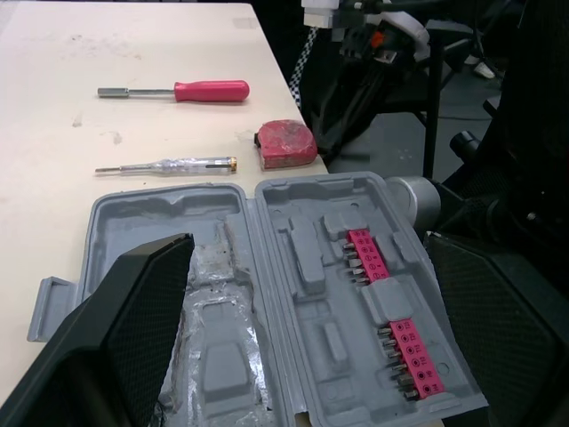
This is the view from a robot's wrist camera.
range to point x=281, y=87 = 465 mm
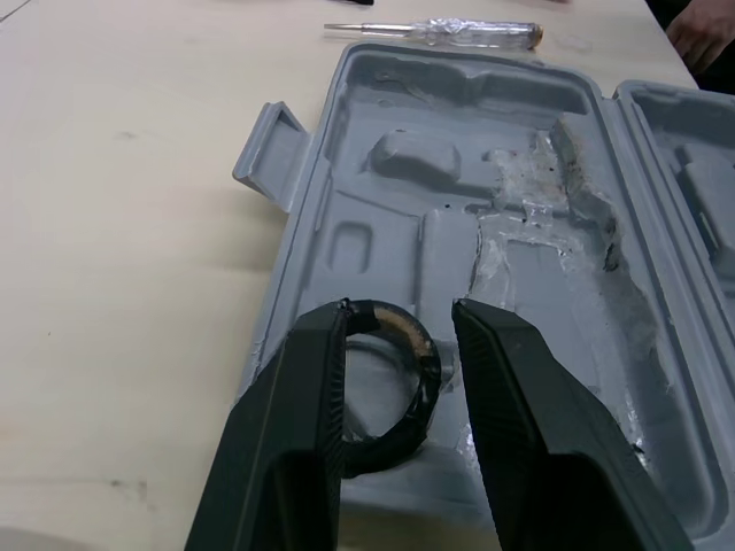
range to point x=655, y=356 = 132 mm
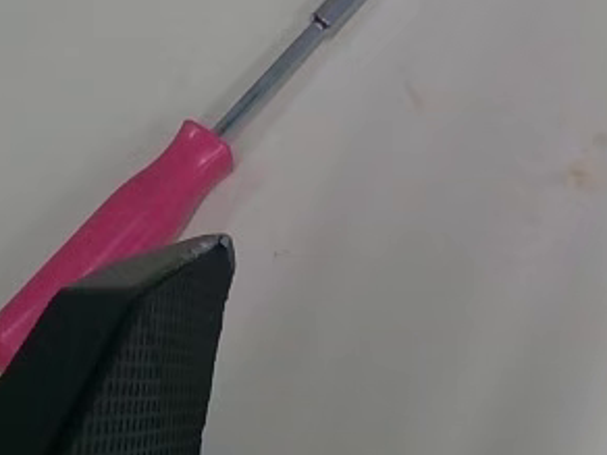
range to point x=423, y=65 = 282 mm
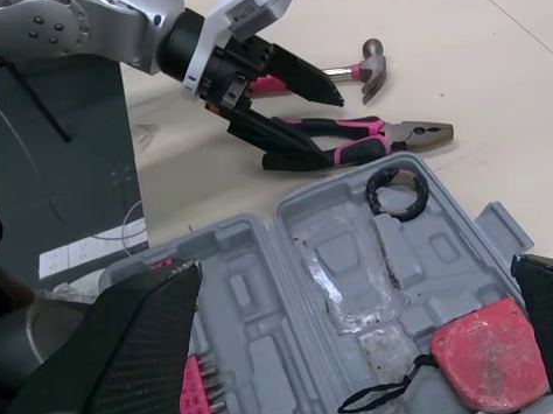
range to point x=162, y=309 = 80 mm
